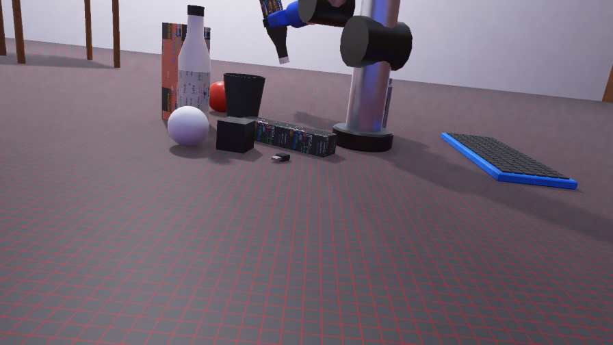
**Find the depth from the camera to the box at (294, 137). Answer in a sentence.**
The distance from the camera to the box at (294, 137) is 74.6 cm.

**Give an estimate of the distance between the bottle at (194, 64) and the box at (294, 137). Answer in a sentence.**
The box at (294, 137) lies at a distance from the bottle at (194, 64) of about 23.1 cm.

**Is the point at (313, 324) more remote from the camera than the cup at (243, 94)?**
No

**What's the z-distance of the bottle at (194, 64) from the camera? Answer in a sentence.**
From where the picture was taken, the bottle at (194, 64) is about 77.0 cm away.

